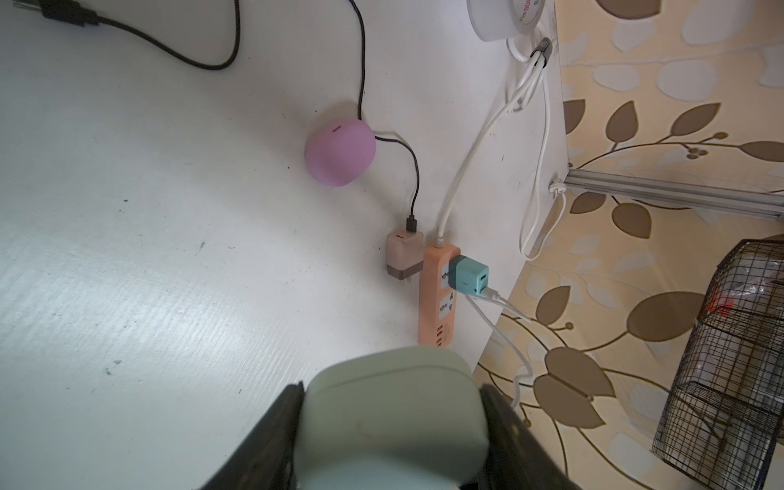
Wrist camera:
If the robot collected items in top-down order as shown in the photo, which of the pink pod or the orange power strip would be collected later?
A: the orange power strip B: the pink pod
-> A
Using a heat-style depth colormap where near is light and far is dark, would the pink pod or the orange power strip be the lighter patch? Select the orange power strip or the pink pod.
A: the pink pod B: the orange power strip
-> A
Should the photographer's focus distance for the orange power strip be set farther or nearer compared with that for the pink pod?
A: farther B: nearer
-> A
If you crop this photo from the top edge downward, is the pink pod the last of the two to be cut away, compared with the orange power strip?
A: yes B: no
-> B
